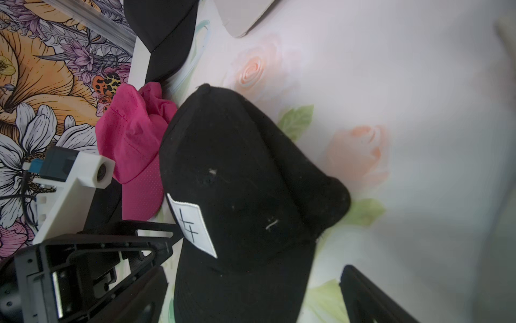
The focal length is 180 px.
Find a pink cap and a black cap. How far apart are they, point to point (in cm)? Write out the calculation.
Pink cap: pixel (131, 126), depth ≈ 27.3 cm
Black cap: pixel (253, 202), depth ≈ 12.8 cm
Offset across the image ≈ 20.2 cm
Depth offset = 27.3 - 12.8 = 14.5 cm
Straight-line distance = √(offset across the image² + depth offset²) = √(20.2² + 14.5²) = 24.9 cm
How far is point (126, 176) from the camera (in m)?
0.310
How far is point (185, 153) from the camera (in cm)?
14.2
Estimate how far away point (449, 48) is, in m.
0.107
